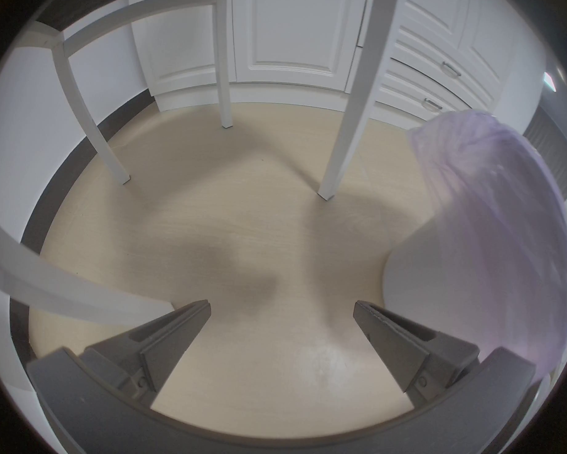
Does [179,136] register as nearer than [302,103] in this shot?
Yes

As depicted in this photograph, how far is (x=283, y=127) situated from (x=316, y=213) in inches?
12.41

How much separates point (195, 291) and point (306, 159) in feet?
1.106

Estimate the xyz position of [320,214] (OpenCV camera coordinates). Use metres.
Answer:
(0.063, -0.021, 0.271)

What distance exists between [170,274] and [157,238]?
2.87 inches

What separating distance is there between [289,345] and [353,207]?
0.251m

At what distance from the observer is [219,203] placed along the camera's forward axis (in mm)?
268

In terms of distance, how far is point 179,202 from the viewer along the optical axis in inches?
10.38

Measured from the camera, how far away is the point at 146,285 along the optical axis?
0.613 ft

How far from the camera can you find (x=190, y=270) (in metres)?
0.207

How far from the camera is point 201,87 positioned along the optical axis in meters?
0.454

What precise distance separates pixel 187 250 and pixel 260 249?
114mm

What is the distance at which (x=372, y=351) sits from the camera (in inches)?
6.67

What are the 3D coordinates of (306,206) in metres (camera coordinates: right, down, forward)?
(0.040, -0.036, 0.278)

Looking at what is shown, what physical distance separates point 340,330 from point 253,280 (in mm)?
138

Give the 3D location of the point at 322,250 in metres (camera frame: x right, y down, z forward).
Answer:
(0.059, 0.036, 0.239)

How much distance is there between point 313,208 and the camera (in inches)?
10.93

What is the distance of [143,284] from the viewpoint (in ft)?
0.614

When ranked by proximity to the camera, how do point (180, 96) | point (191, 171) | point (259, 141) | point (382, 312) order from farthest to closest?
point (180, 96), point (259, 141), point (191, 171), point (382, 312)

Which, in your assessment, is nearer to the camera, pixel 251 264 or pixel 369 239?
pixel 251 264

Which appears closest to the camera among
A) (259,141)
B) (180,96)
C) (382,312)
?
(382,312)

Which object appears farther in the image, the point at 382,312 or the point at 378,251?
the point at 378,251

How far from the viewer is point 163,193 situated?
0.896ft
